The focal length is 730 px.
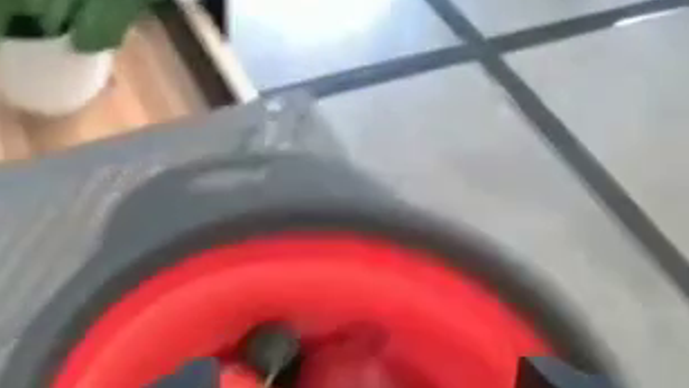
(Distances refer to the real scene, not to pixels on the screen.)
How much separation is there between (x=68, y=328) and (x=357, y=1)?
2008 mm

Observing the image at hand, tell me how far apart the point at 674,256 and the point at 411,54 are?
2.740ft

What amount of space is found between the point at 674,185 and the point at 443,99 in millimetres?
597

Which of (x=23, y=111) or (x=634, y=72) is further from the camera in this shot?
(x=634, y=72)

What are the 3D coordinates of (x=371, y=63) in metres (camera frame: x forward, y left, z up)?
(1.960, -0.067, 0.335)

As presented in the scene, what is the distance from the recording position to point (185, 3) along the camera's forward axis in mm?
658

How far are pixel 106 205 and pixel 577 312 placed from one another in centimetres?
22.0

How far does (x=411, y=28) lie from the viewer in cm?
208.0

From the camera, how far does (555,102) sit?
1.948 metres

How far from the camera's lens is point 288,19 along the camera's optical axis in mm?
2046

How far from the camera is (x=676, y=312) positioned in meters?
1.546

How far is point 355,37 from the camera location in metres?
2.029

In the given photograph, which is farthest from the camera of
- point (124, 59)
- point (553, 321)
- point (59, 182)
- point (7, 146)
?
point (124, 59)

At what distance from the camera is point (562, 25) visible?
85.80 inches

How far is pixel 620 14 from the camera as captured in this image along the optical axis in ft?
7.383

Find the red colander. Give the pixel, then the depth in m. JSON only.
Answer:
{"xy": [272, 288], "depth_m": 0.271}

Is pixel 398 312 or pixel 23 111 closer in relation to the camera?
pixel 398 312

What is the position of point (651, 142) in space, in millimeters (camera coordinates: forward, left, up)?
(1889, -772, 125)
